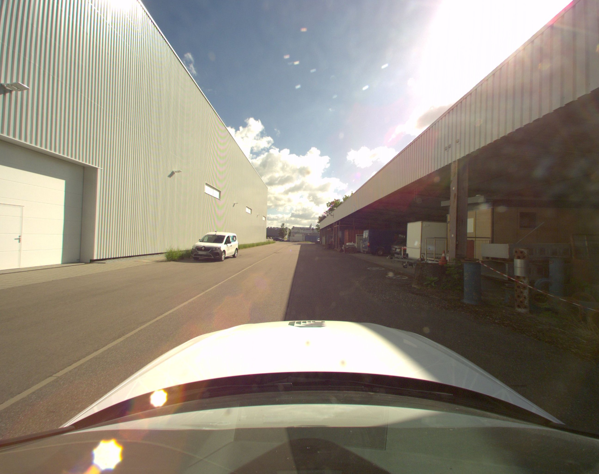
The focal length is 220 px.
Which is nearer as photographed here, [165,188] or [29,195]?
[29,195]

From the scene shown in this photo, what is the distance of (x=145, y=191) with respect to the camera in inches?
536

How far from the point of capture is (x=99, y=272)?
28.0 ft

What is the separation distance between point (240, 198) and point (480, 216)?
3090cm

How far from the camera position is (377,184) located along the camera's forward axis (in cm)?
1403

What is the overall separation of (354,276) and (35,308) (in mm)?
8603

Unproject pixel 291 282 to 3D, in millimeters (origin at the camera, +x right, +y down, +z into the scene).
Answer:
(-427, 1602, 7849)

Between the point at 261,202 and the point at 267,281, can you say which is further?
the point at 261,202

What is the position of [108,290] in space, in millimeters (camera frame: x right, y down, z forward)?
(-5471, 1505, 6269)

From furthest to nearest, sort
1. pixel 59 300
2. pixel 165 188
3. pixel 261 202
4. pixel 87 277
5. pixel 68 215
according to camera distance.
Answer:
pixel 261 202 > pixel 165 188 > pixel 68 215 > pixel 87 277 > pixel 59 300

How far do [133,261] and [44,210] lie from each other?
3.97 m

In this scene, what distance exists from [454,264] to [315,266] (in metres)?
7.01

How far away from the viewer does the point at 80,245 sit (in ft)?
34.2

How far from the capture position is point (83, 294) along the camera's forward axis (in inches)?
222

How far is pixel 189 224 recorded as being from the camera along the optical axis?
19111mm

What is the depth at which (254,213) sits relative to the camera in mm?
43989

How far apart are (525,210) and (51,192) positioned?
59.6 ft

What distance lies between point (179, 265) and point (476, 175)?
1682 centimetres

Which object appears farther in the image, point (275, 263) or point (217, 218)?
point (217, 218)

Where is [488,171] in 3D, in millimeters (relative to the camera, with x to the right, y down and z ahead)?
(9818, -3367, 11920)

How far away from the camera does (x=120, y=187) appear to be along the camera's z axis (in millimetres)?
11844

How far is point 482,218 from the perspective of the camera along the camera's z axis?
829cm

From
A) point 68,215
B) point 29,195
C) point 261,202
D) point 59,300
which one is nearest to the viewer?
point 59,300
